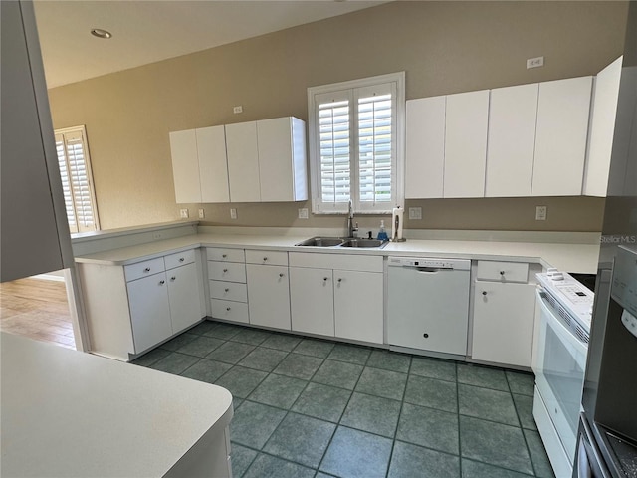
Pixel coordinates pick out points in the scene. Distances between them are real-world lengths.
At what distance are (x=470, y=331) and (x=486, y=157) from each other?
1319 millimetres

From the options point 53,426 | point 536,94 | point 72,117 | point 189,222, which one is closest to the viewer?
point 53,426

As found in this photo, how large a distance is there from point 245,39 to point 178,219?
2323 millimetres

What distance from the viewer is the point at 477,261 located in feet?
7.53

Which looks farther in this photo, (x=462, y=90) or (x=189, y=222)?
(x=189, y=222)

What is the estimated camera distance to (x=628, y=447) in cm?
67

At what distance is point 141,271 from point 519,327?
2.95 meters

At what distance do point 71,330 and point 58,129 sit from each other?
3.18 meters

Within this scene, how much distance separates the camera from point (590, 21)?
2.28 m

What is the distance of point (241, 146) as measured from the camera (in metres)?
3.20

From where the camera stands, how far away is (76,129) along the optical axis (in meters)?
4.65

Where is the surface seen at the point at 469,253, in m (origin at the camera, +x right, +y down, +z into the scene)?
(1.10, 0.10, 2.29)

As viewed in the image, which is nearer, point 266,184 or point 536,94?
point 536,94

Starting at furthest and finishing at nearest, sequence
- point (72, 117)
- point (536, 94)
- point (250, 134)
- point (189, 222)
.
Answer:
point (72, 117), point (189, 222), point (250, 134), point (536, 94)

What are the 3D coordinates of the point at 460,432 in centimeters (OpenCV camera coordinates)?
(81, 111, 180)

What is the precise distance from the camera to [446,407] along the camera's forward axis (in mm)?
2006

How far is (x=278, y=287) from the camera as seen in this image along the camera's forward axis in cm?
295

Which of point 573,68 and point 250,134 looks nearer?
point 573,68

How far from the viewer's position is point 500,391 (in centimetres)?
213

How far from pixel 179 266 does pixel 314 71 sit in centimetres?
232

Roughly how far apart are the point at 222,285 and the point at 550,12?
141 inches

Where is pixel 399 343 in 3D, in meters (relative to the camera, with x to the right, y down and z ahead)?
(0.67, 0.85, 2.59)

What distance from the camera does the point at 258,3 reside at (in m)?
2.76
